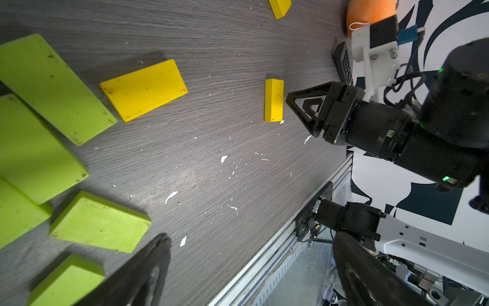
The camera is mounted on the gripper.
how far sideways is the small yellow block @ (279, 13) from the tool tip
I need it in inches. Looks like 1.8 in right.
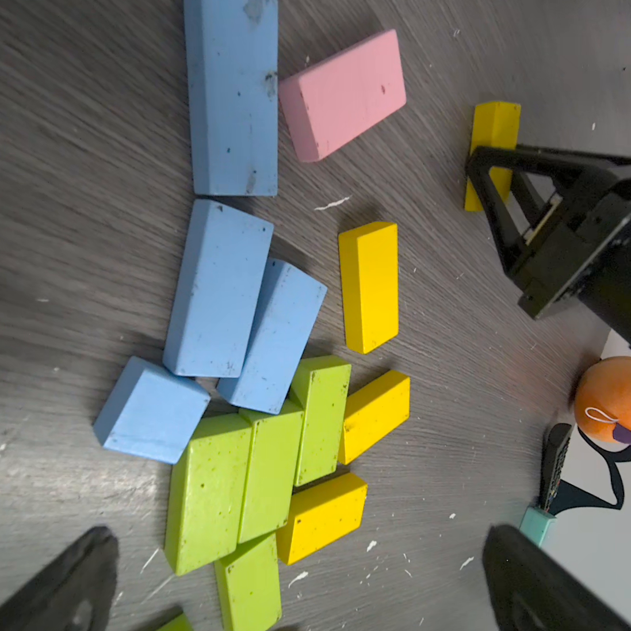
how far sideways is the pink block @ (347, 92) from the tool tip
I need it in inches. Looks like 0.9 in right.
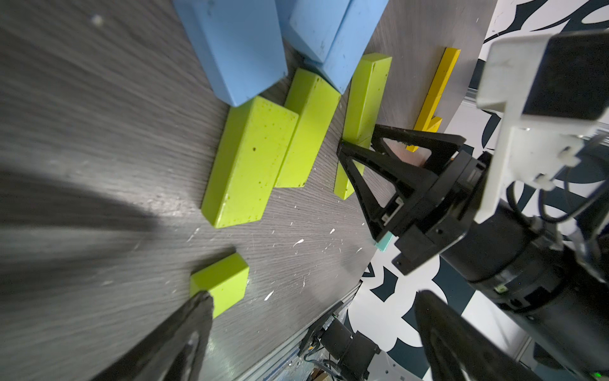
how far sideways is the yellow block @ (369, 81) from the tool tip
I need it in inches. Looks like 1.6 in right.
